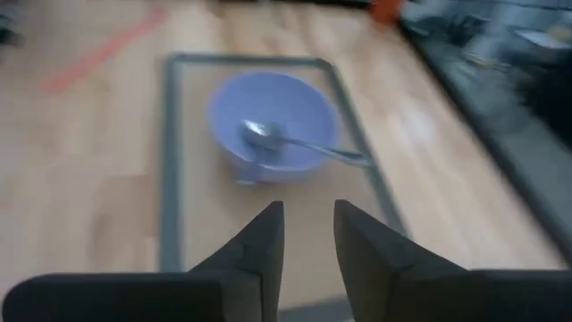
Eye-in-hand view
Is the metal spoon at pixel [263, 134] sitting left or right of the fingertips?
left
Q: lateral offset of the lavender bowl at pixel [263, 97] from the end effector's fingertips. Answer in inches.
1.5 inches left
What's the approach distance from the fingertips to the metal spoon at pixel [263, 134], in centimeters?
27.0 centimeters
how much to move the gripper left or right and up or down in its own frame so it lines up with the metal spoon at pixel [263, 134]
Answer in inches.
1.5 inches left, then 1.7 inches down
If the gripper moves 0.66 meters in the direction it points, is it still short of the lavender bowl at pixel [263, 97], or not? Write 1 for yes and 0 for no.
0
